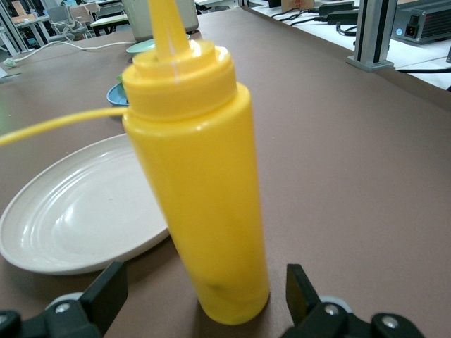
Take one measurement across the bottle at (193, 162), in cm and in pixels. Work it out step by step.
Physical size ≈ 4.3 cm
Opposite edges: (149, 181), (253, 137)
Size in pixels = √((253 − 149)² + (181 − 137)²) = 113 px
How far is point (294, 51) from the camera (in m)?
0.613
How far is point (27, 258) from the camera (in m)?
0.207
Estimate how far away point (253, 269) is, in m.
0.141
